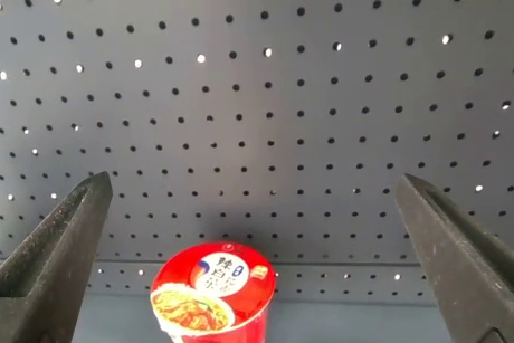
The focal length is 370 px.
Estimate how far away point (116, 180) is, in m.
0.35
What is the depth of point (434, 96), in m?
0.27
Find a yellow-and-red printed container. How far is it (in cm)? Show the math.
Location: (213, 284)
Opposite edges: (152, 306), (265, 324)
Span in the image = sqrt((265 - 152)^2 + (324 - 306)^2) = 114 px
Actual span: about 8.6 cm
Depth = focal length * actual span / span in the image = 370 * 8.6 / 114 = 27.9 cm
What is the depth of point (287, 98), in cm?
28.8
